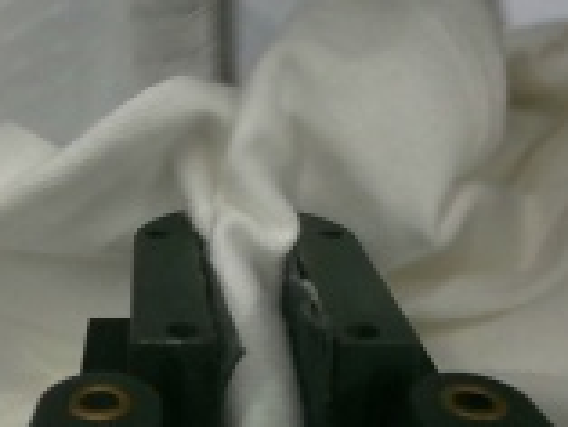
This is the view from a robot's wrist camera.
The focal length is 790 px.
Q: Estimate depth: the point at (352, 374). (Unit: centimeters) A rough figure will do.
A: 8 cm
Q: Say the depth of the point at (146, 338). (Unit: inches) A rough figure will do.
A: 3 in
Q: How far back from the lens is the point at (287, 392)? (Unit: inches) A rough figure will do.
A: 3 in
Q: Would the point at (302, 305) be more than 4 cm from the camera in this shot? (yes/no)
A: Yes
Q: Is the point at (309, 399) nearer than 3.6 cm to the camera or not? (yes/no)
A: No
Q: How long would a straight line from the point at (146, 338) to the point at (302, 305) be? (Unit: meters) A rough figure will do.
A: 0.02 m
